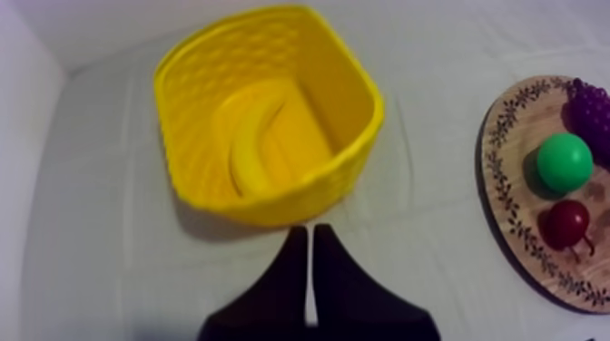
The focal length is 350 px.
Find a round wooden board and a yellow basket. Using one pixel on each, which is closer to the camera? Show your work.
Round wooden board: at (526, 115), depth: about 38.4 cm
Yellow basket: at (270, 103), depth: about 44.2 cm
Compare the depths: 38.4 < 44.2
Answer: round wooden board
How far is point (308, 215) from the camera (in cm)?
33.7
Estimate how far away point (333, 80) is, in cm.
36.1
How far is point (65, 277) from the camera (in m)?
0.36
